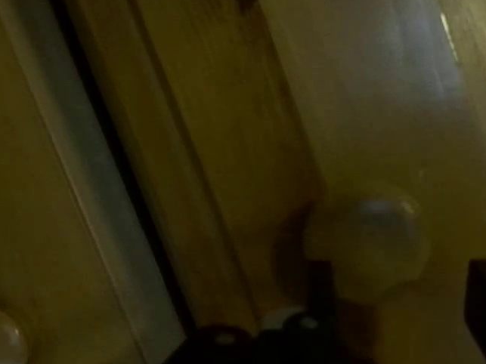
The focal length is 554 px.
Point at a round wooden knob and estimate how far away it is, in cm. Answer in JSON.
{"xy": [371, 238], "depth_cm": 17.7}
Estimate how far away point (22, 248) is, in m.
0.287
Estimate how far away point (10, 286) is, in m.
0.291
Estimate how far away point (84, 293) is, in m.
0.286
